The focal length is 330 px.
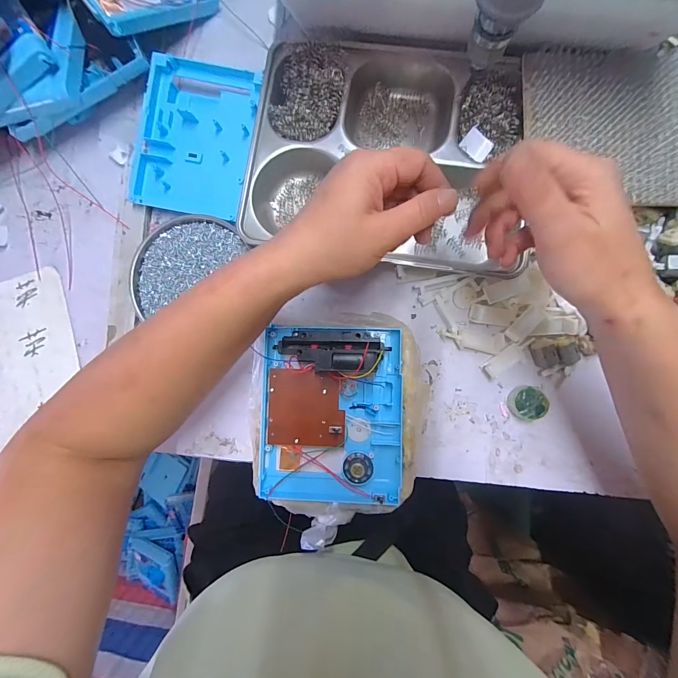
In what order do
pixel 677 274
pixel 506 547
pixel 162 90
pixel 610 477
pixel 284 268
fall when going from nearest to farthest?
pixel 284 268 → pixel 677 274 → pixel 610 477 → pixel 162 90 → pixel 506 547

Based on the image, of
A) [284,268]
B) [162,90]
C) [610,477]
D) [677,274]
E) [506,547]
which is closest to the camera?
[284,268]

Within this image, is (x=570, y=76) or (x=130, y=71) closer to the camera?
(x=570, y=76)

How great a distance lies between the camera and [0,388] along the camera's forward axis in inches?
14.88

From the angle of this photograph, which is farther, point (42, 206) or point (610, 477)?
point (42, 206)

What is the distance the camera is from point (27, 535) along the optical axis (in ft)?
0.62

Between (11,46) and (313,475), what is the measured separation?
0.49 metres

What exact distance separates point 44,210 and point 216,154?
0.22 meters

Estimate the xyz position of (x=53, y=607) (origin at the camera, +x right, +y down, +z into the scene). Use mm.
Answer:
(-153, 143, 176)

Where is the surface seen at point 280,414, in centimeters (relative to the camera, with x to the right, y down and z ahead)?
(-5.5, 7.2, 31.3)

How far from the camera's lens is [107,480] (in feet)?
0.73

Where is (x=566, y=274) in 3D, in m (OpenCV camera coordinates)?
(0.134, -0.038, 0.193)

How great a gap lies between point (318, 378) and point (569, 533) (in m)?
0.85

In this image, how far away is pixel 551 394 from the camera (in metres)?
0.34

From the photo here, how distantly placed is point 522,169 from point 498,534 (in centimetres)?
100.8

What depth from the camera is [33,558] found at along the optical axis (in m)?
0.18

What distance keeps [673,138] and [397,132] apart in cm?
25.7

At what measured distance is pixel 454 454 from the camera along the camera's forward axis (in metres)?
0.34

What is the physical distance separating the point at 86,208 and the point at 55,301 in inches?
4.41

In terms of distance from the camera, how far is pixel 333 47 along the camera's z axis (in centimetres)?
33.1

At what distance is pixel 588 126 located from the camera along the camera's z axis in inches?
12.17

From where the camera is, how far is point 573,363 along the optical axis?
0.32 m

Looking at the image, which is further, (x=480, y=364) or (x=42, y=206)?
(x=42, y=206)
